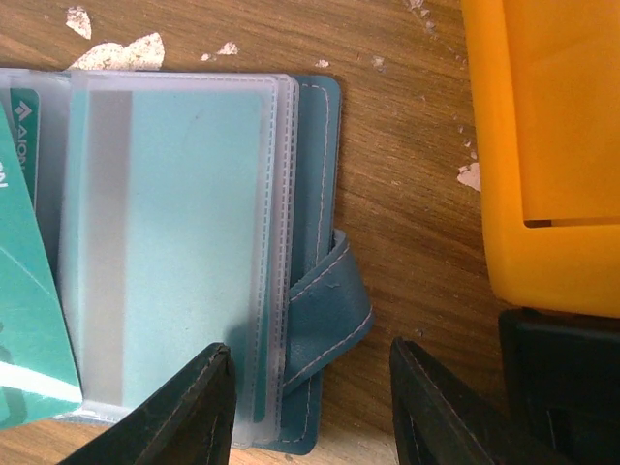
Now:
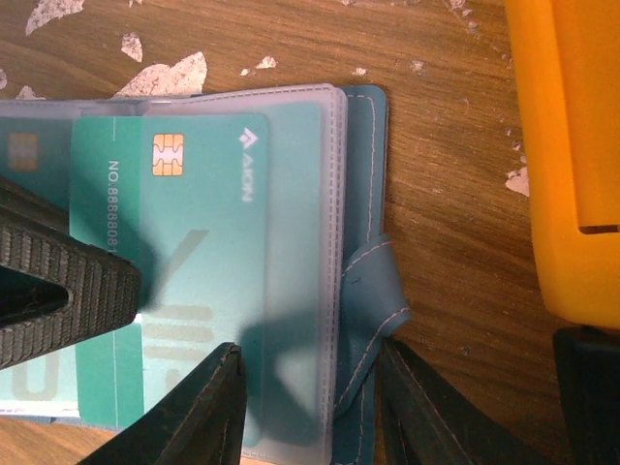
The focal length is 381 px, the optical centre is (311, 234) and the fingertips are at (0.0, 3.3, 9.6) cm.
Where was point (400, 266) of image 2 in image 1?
[360, 254]
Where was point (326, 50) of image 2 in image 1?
[290, 40]
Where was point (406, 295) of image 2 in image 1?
[366, 283]
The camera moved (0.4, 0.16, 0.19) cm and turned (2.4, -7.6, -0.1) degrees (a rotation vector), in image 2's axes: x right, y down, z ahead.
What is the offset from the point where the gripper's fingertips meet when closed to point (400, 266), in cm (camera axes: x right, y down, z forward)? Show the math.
Match in image 1: (360, 254)
Lens distortion: small
Without the rotation = (360, 254) rotated by (-2.4, 7.6, 0.1) degrees = (413, 271)
Parallax in x = 413 − 400 = 13 px
Pixels from centre = 413 − 311 = 102 px
Depth = (focal length × move right − pixels from centre × move ahead) / parallax = (381 × 0.4 − 102 × 0.19) / 13 = (152.4 − 19.38) / 13 = 133.02 / 13 = 10.2 cm
Right of the camera = (x − centre x) × depth / focal length = (400 − 311) × 10.2 / 381 = 2.4 cm
Down from the camera = (y − centre y) × depth / focal length = (266 − 234) × 10.2 / 381 = 0.9 cm
Offset = (right, down, depth) − fingertips = (2.4, 0.9, 10.2) − (0.0, 3.3, 9.6) = (2.4, -2.4, 0.6) cm
Between the fingers? no
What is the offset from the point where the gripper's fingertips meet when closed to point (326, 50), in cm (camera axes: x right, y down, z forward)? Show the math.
Match in image 1: (290, 40)
Lens distortion: small, but the parallax is too slight for a reliable depth
Estimated depth ≈ 10.7 cm
Right of the camera = (x − centre x) × depth / focal length = (326 − 311) × 10.7 / 381 = 0.4 cm
Down from the camera = (y − centre y) × depth / focal length = (50 − 234) × 10.7 / 381 = -5.2 cm
Offset = (right, down, depth) − fingertips = (0.4, -5.2, 10.7) − (0.0, 3.3, 9.6) = (0.4, -8.5, 1.1) cm
Between the fingers? no
